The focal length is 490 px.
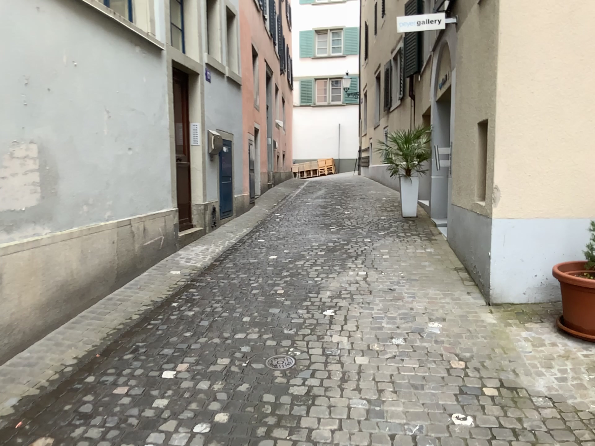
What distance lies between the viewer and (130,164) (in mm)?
4664

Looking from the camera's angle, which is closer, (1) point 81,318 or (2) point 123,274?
(1) point 81,318

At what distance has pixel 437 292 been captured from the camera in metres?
4.35

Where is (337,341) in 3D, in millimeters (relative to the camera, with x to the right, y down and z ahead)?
(307, 818, 3404)

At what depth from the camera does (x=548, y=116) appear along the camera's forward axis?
3869 millimetres

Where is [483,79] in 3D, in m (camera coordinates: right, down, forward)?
(1.61, -1.22, 4.15)

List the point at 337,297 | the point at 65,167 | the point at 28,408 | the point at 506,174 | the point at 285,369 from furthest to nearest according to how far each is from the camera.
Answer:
the point at 337,297, the point at 506,174, the point at 65,167, the point at 285,369, the point at 28,408

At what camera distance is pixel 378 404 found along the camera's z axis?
2.62 meters

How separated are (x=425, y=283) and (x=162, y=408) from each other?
2.81 meters

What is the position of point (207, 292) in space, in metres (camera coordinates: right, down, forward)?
(-0.79, 0.64, 4.56)

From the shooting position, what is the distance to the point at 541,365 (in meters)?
2.99

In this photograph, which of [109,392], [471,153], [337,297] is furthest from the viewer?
[471,153]

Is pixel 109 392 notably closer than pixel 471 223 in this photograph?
Yes

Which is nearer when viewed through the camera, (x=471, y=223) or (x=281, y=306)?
(x=281, y=306)

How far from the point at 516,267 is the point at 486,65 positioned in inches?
66.3

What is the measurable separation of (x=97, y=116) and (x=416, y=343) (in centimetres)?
310

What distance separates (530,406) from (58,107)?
360 centimetres

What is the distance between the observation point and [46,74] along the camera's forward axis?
3.46 metres

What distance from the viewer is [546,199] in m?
3.95

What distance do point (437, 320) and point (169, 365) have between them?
1.97 meters

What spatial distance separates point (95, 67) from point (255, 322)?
2.48m

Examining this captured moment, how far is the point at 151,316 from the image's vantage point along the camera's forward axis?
3.96 meters

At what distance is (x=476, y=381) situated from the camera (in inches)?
111
